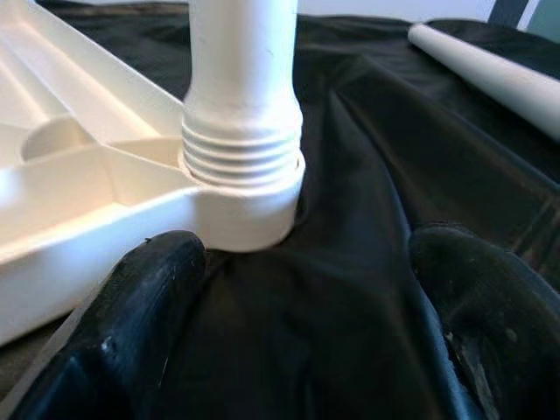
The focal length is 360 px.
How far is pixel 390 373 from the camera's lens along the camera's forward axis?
3.79 inches

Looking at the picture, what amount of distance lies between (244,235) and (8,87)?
0.211 m

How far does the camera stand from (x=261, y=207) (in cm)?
13.9

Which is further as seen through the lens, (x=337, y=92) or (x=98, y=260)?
(x=337, y=92)

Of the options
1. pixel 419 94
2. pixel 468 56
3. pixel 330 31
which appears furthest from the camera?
pixel 330 31

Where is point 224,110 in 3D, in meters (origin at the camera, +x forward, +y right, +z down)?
(0.126, -0.020, -0.034)

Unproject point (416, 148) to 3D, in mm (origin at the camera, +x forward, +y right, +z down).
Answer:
(201, 78, -34)

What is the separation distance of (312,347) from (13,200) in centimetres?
13.1

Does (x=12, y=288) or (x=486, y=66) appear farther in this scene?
(x=486, y=66)

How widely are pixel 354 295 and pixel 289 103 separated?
7.4cm

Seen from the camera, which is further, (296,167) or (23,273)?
(296,167)

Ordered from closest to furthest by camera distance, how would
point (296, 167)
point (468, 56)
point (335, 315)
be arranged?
point (335, 315), point (296, 167), point (468, 56)

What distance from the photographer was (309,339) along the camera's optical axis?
0.106m

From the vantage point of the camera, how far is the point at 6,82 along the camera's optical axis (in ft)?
0.782

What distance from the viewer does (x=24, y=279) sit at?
0.104 meters

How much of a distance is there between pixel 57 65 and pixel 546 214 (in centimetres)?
35.8

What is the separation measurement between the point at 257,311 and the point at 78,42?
284 mm

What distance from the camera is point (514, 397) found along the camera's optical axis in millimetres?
64

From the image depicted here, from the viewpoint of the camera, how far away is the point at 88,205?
16.2cm

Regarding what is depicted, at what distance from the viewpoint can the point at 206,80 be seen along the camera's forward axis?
0.124 meters

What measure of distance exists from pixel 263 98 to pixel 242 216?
0.150 ft

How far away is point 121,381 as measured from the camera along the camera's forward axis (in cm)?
5.9

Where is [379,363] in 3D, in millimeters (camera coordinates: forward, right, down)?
(98, 28, 44)
